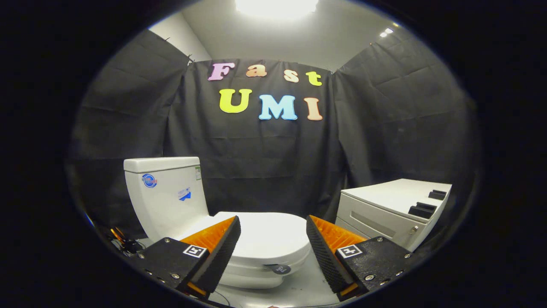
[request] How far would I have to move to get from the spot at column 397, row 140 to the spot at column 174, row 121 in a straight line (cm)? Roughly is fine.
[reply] Close to 167 cm.
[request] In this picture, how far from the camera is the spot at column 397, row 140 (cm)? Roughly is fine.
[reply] The depth is 66 cm.
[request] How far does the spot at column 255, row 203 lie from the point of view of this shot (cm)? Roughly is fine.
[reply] Maybe 107 cm.
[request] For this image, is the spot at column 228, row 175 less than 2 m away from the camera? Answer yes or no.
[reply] Yes
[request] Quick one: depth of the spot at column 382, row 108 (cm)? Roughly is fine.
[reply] 74 cm or so.
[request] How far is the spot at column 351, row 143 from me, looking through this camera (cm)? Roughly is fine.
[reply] Maybe 101 cm.
